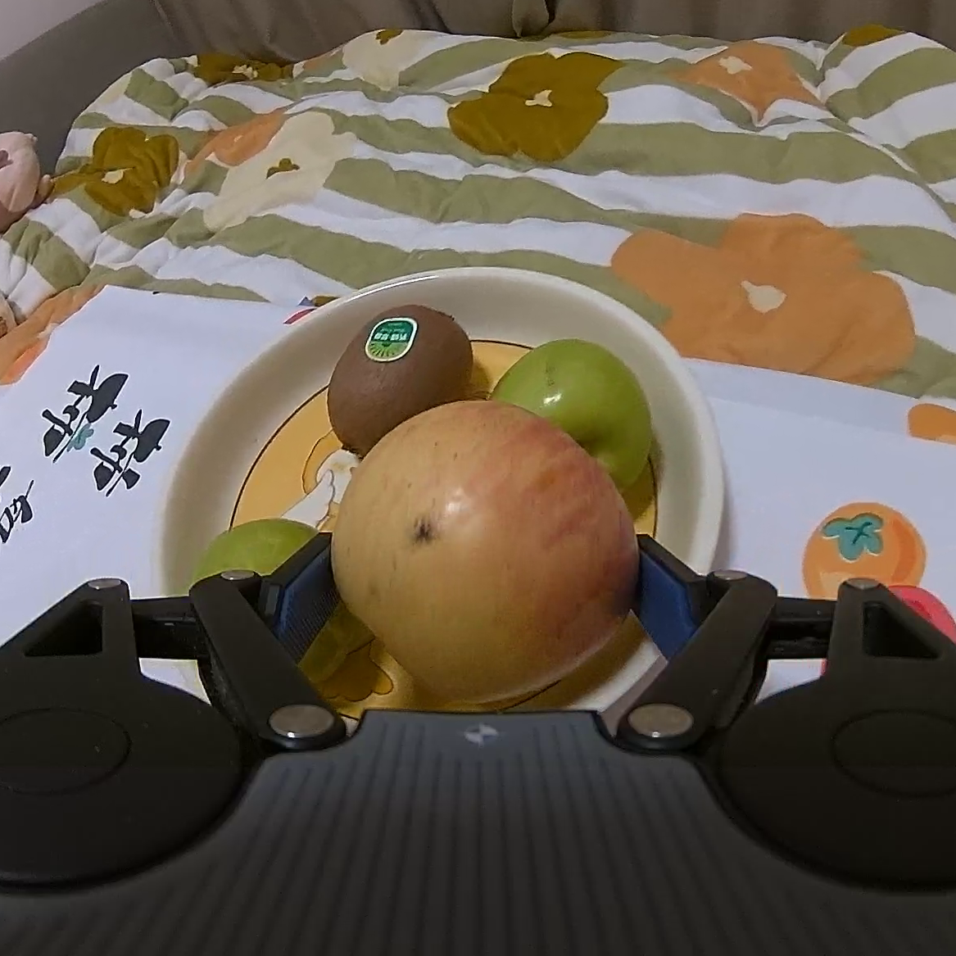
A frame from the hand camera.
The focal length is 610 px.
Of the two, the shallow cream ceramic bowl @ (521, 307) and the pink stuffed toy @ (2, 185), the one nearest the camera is the shallow cream ceramic bowl.
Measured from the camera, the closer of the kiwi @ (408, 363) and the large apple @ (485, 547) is the large apple.
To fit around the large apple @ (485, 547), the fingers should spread 5.8 centimetres.
